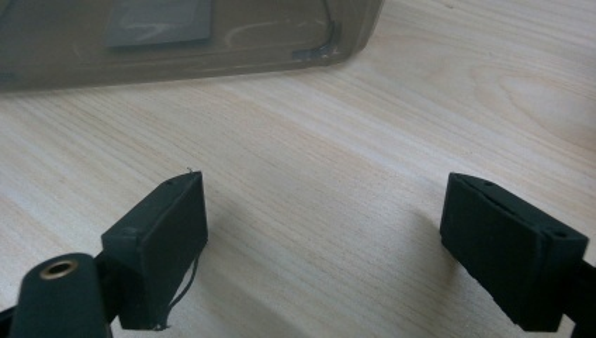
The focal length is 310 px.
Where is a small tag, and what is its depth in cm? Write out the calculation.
Location: (148, 21)
Edges: (108, 23), (210, 23)
Apparent size = 210 - 108 = 102 px
Real size ≈ 5.2 cm
Depth = focal length × real size / apparent size = 310 × 5.2 / 102 = 15.8 cm
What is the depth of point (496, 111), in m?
0.13
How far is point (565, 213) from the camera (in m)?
0.11
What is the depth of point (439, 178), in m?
0.11
